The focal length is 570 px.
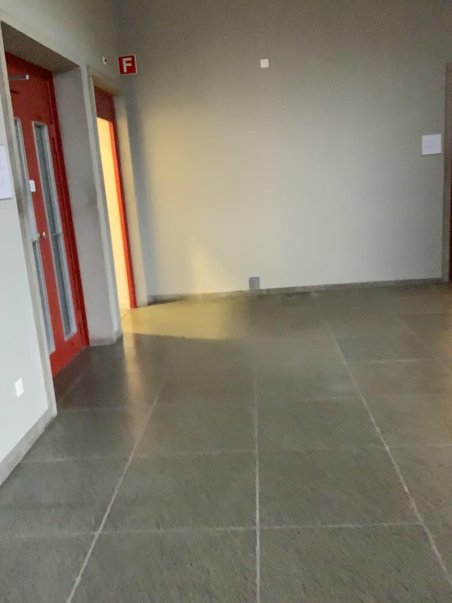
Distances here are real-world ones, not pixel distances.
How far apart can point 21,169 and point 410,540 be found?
3.17m

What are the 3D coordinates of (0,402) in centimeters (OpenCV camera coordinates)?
(-120, 54, 304)

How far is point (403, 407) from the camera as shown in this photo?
347 centimetres

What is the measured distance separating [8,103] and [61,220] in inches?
61.3

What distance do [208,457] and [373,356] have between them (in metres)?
1.89

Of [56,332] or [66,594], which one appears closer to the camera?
[66,594]

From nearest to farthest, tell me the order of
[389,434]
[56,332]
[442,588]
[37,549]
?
[442,588], [37,549], [389,434], [56,332]

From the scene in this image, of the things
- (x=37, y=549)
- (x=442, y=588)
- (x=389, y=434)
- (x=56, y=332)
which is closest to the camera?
(x=442, y=588)

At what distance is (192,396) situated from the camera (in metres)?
3.89

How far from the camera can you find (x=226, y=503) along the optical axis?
8.53ft

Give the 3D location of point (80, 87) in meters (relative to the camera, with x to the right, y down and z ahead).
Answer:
(-1.28, -1.88, 5.01)

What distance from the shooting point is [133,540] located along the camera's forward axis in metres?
2.38

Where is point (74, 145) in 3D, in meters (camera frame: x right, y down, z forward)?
(-1.31, -1.35, 4.97)

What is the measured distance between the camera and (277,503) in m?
2.58

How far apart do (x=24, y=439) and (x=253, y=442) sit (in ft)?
4.25

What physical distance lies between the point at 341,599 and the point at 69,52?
4.26 m

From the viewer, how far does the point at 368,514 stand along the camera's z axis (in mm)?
2451

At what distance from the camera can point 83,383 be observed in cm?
425

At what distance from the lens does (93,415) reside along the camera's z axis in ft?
12.1

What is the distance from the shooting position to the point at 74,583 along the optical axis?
2146 mm

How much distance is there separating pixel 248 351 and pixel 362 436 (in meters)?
1.76

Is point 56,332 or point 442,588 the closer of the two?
point 442,588
